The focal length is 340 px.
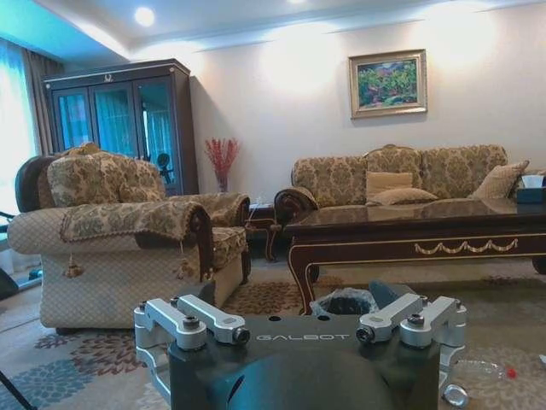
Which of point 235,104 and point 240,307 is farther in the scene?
point 235,104

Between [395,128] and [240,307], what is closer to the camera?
[240,307]

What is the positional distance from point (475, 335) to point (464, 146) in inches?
102.94

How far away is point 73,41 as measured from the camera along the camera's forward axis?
3.360m

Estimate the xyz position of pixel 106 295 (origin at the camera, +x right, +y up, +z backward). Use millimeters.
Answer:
(-850, -424, -1664)

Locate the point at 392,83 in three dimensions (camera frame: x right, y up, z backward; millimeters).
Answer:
(1221, 1343, -3535)

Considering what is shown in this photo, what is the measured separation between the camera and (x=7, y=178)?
10.914ft

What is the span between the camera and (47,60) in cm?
376.9

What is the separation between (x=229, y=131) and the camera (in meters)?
3.827

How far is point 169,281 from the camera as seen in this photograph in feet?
5.314

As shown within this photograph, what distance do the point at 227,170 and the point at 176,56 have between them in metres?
1.454

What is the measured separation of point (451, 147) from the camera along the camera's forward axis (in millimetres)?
3518

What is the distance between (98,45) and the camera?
3484mm

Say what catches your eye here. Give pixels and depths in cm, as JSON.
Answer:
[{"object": "red cap", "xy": [511, 372], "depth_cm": 114.5}]

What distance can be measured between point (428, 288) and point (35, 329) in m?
2.317

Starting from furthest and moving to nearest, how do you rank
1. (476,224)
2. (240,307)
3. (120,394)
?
1. (240,307)
2. (476,224)
3. (120,394)

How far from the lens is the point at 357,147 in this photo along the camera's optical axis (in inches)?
143.72

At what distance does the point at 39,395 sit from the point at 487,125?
4082 millimetres
